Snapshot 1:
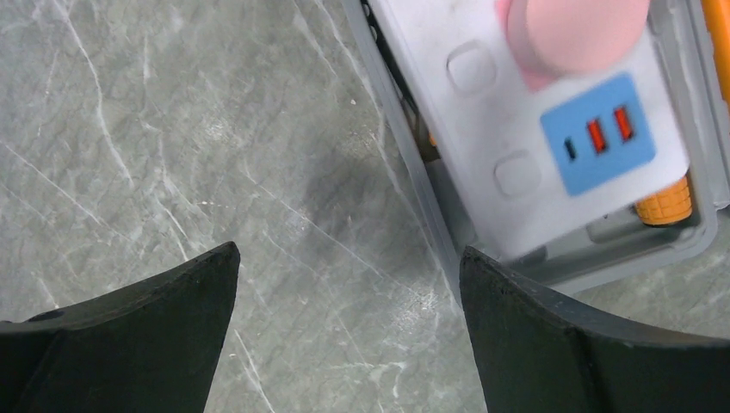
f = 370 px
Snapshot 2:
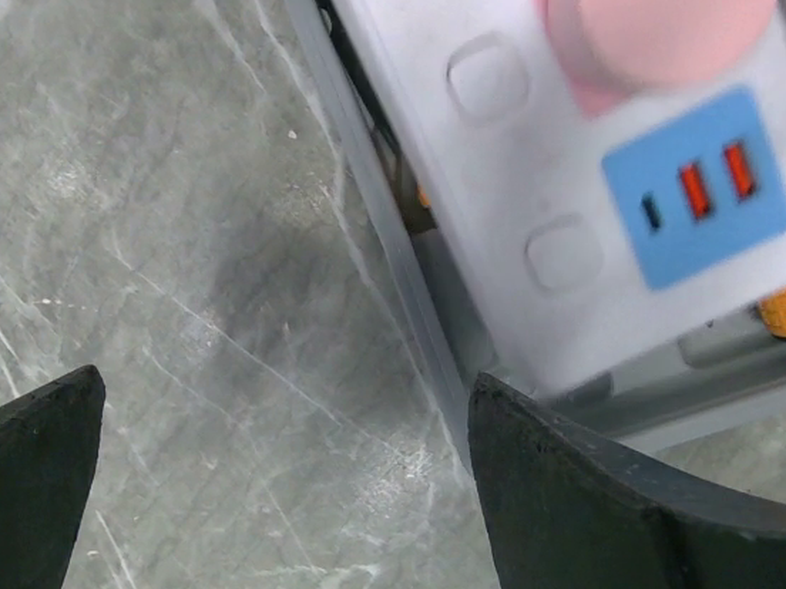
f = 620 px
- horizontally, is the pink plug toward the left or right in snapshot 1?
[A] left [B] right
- B
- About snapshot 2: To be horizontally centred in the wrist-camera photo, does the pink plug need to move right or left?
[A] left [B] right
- A
